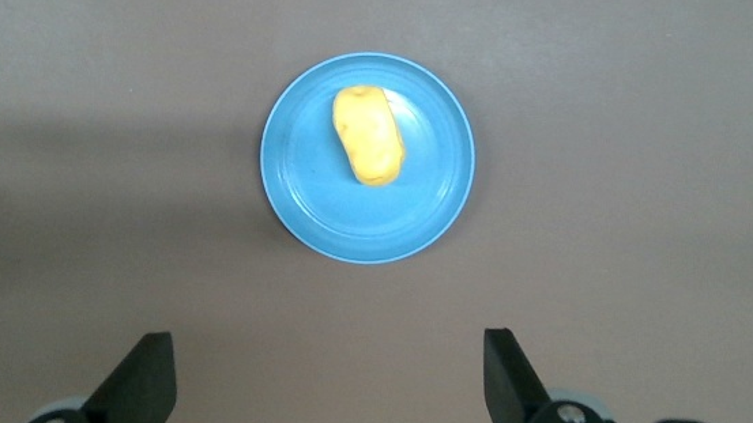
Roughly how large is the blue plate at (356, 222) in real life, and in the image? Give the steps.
True size ≈ 19.9 cm
Edges: (260, 158), (474, 158)
Size in the image = 474 - 260 = 214 px
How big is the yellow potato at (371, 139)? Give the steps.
True size ≈ 9.1 cm
Edges: (350, 87), (389, 183)
Size in the image = √((389 - 350)² + (183 - 87)²) = 104 px
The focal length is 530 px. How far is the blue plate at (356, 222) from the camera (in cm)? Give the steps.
Depth = focal length × true size / size in the image = 530 × 19.9 / 214 = 49.3 cm
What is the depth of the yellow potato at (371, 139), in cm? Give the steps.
Depth = focal length × true size / size in the image = 530 × 9.1 / 104 = 46.4 cm
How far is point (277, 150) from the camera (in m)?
0.495
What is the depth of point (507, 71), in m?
0.497
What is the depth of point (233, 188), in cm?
51.5
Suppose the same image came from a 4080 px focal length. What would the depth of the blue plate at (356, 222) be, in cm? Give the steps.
Depth = focal length × true size / size in the image = 4080 × 19.9 / 214 = 379.4 cm
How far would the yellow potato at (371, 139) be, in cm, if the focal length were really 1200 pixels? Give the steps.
Depth = focal length × true size / size in the image = 1200 × 9.1 / 104 = 105.0 cm
